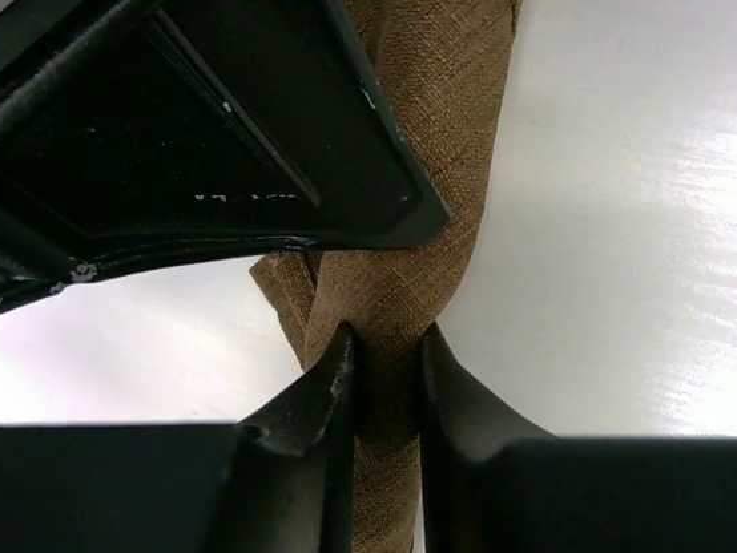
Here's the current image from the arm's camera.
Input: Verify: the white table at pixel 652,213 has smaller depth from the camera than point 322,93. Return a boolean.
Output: false
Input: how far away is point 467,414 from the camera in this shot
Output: 0.085 metres
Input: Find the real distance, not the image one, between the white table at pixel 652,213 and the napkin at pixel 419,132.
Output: 0.061 metres
